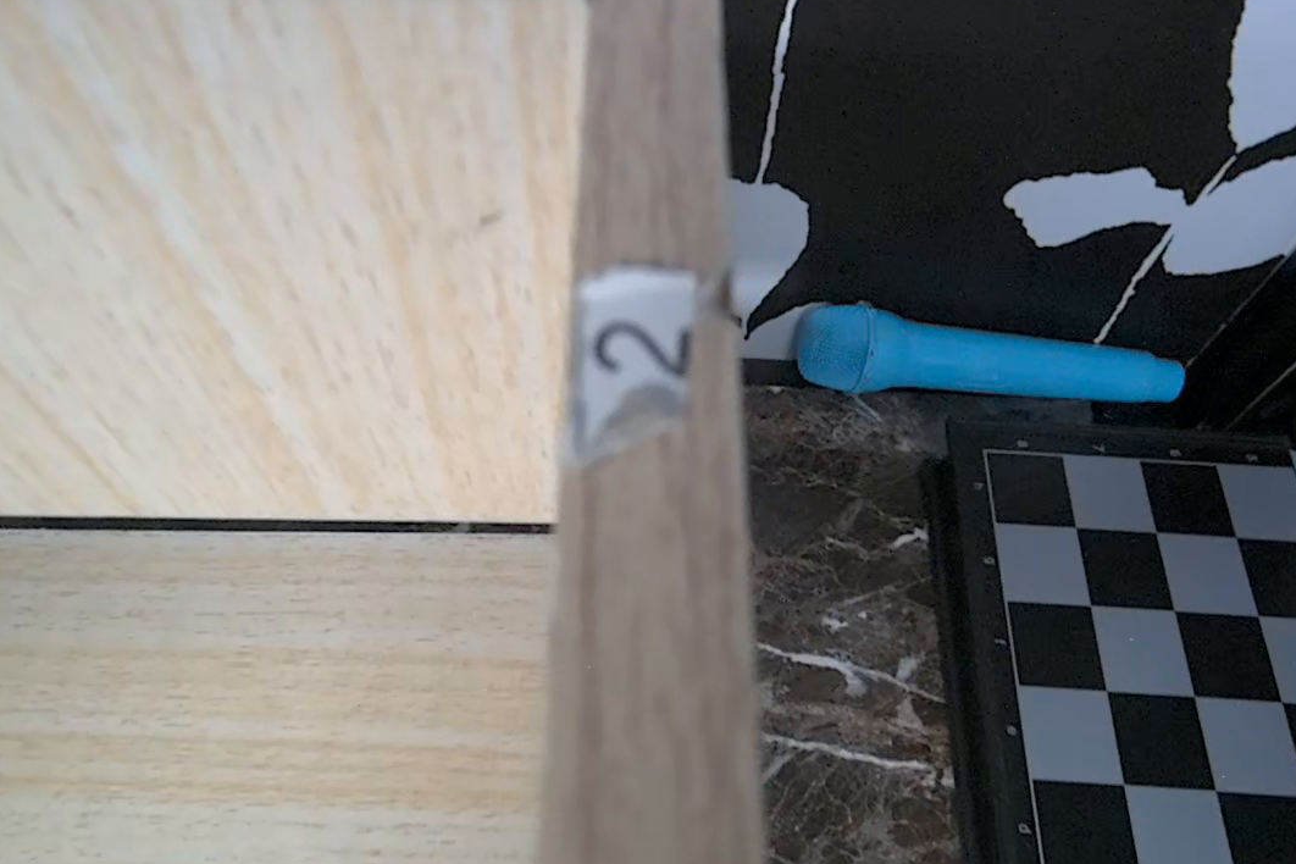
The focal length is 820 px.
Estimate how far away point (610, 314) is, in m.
0.067
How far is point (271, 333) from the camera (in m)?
0.107
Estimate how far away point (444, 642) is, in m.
0.167
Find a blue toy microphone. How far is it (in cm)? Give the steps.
Location: (867, 349)
Opposite edges: (797, 346), (1166, 358)
Apparent span = sqrt((1166 - 797)**2 + (358 - 346)**2) = 369 px
Physical span ~ 22.4 cm
Depth = focal length * physical span / apparent span = 820 * 22.4 / 369 = 49.8 cm
